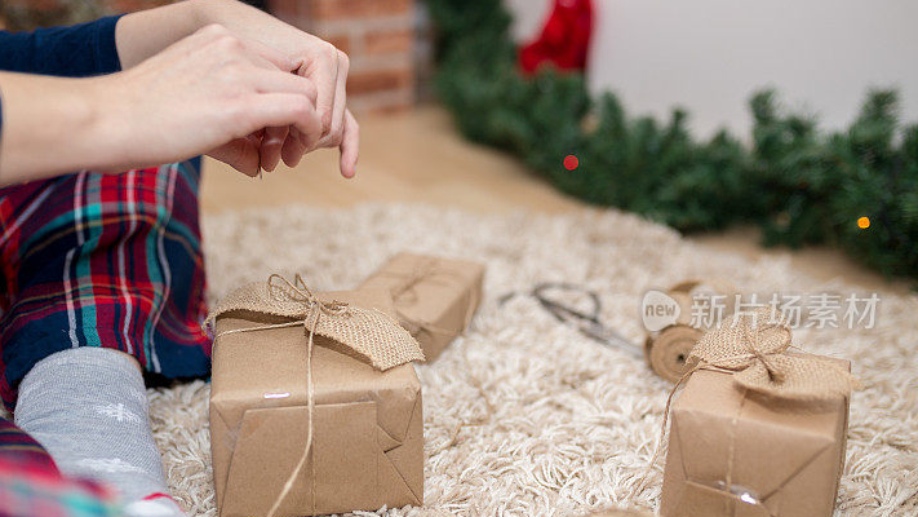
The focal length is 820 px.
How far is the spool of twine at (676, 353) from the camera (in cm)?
98.1
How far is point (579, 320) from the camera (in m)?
1.19
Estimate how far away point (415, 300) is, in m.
1.06
